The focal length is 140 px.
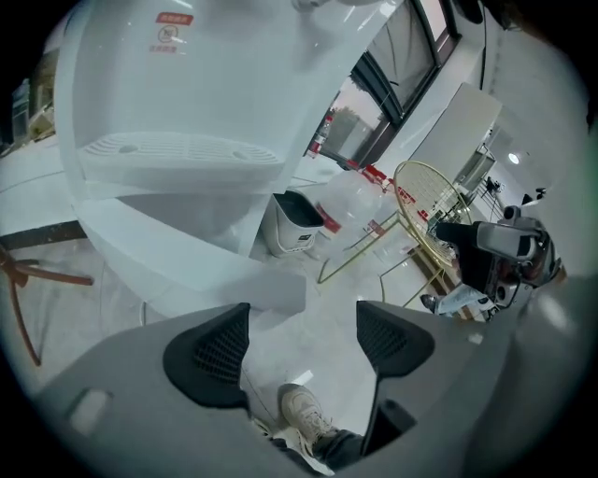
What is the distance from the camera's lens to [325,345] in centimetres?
44.8

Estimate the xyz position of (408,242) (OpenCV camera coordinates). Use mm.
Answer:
(823, 50, 935)

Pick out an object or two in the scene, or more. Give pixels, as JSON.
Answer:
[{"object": "pale shoe", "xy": [305, 411]}, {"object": "cabinet door", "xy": [234, 274]}]

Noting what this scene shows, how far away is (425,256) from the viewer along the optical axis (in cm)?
149.0

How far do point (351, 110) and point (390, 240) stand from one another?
1.056 metres

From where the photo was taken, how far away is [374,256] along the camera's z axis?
1.072 m

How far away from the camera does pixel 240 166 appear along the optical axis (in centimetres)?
12.6

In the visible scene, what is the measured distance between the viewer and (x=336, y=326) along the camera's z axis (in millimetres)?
525

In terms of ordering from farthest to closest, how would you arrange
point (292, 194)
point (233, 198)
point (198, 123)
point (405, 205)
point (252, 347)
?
1. point (405, 205)
2. point (292, 194)
3. point (252, 347)
4. point (233, 198)
5. point (198, 123)

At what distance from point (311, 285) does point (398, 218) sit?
0.454 m

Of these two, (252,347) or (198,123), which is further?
(252,347)

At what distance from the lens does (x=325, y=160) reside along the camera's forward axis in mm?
852

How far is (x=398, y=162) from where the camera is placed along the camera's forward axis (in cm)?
108.1

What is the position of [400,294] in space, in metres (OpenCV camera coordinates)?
(0.740, 0.443, 0.889)

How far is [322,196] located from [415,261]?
5.580 feet

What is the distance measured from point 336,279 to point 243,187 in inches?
26.50

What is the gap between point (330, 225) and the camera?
0.619 meters

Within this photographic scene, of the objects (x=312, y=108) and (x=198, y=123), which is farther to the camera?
(x=312, y=108)
